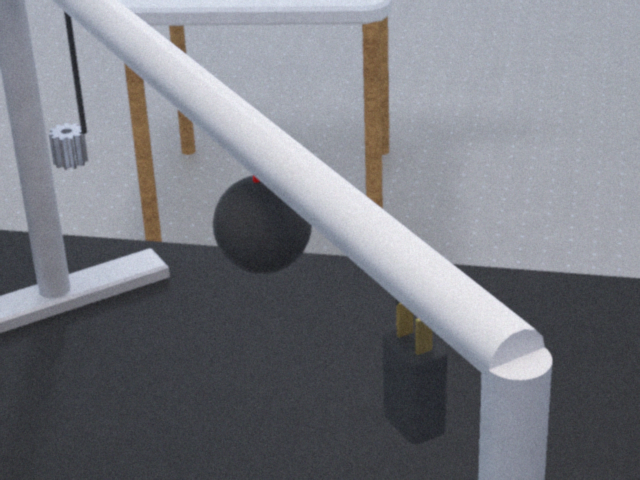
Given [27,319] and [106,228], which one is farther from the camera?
[106,228]

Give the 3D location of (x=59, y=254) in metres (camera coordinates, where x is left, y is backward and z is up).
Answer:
(0.177, -0.934, -0.010)

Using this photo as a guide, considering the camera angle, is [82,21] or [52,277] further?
[52,277]

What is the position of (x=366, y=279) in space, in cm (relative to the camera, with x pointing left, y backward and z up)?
(-3.3, -97.5, -2.8)

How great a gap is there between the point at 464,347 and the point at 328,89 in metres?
2.50

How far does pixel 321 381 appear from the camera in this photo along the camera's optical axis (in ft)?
2.87

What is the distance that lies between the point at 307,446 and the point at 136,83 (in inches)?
56.95

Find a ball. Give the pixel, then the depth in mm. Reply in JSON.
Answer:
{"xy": [258, 228], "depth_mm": 571}

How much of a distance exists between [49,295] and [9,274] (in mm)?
66

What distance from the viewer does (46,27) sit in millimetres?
3264

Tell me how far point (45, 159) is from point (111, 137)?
6.190 feet

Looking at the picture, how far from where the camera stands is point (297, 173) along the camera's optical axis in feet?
1.73

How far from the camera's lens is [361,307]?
945mm

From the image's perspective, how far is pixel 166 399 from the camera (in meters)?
0.87

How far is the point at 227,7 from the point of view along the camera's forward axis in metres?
2.11

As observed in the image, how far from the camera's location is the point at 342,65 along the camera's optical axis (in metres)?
3.02

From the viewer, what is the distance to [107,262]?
0.98 meters

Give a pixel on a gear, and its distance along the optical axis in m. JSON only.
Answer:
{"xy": [68, 146], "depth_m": 0.780}

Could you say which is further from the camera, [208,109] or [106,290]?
[106,290]
